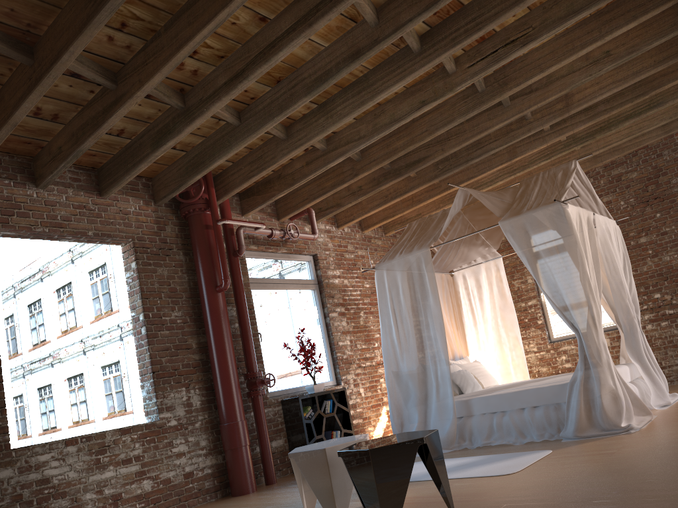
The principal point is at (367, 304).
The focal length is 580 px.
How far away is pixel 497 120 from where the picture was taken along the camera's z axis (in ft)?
20.6

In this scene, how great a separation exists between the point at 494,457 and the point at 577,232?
214 centimetres

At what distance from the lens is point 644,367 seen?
6.24 meters

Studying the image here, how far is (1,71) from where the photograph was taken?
4.03m

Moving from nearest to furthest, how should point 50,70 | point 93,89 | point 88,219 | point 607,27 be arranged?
point 50,70 → point 93,89 → point 607,27 → point 88,219

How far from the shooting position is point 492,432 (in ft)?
18.8

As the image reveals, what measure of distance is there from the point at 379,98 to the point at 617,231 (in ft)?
10.8

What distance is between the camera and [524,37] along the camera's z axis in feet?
15.9

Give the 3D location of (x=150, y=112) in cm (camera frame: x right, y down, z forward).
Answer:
(-185, -163, 494)

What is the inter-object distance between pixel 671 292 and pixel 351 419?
4681 millimetres

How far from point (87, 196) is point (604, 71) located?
5.07 m

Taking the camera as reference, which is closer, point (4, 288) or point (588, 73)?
point (588, 73)

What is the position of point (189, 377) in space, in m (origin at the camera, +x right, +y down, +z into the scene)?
(-1.81, 0.74, 5.92)

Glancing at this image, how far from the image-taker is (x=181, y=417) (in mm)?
5753

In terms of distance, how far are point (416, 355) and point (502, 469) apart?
206cm

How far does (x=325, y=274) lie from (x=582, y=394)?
3956 mm

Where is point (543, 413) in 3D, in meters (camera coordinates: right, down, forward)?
(1.63, 1.01, 5.41)

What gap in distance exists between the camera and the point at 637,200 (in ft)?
26.9

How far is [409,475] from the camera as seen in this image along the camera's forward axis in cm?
317

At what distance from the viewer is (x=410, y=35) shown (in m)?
4.55

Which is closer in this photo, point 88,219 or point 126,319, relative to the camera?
point 88,219

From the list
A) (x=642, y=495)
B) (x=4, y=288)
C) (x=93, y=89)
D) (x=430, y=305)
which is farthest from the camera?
(x=4, y=288)

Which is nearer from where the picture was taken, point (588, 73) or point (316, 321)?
point (588, 73)
